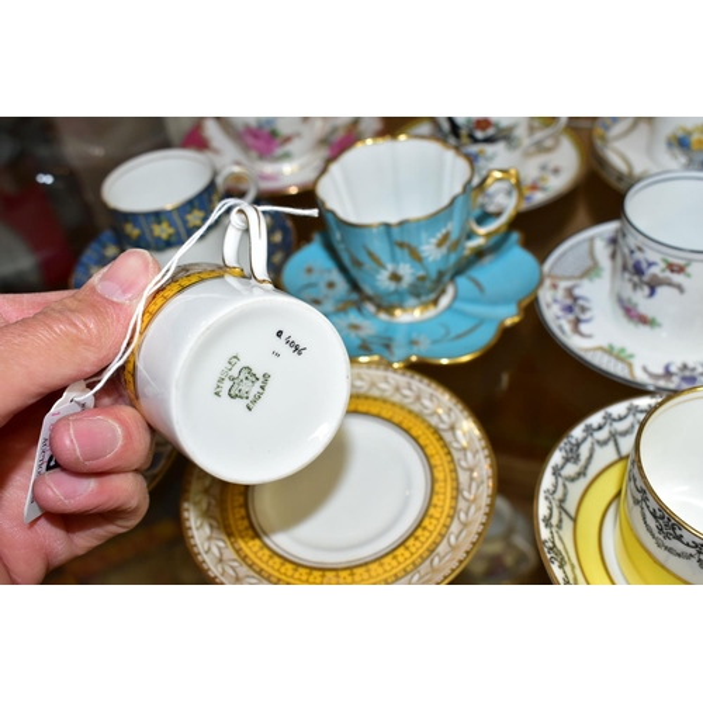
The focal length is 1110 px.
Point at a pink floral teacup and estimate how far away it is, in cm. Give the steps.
Pixel: (281, 141)
Edges: (229, 135), (328, 141)
Apparent span = √((328 - 229)² + (141 - 135)²) = 99 px
Physical span ≈ 4.7 cm
Distance from the camera = focal length · physical span / apparent span = 1110 · 4.7 / 99 = 52.7 cm
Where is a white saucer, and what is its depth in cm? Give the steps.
Pixel: (356, 497)
Edges: (193, 556), (491, 452)
Apparent span = √((491 - 193)² + (556 - 452)²) = 316 px
Physical span ≈ 11.4 cm
Distance from the camera = focal length · physical span / apparent span = 1110 · 11.4 / 316 = 40.0 cm
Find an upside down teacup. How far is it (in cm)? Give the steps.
Pixel: (239, 367)
Edges: (200, 263), (279, 477)
Apparent span = √((279 - 200)² + (477 - 263)²) = 228 px
Physical span ≈ 6.9 cm
Distance from the camera = focal length · physical span / apparent span = 1110 · 6.9 / 228 = 33.6 cm
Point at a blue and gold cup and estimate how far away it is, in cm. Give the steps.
Pixel: (408, 218)
Edges: (328, 229), (520, 201)
Apparent span = √((520 - 328)² + (229 - 201)²) = 194 px
Physical span ≈ 8.0 cm
Distance from the camera = focal length · physical span / apparent span = 1110 · 8.0 / 194 = 45.8 cm
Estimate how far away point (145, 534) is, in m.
0.42
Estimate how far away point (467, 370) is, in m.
0.45
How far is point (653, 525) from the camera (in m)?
0.34
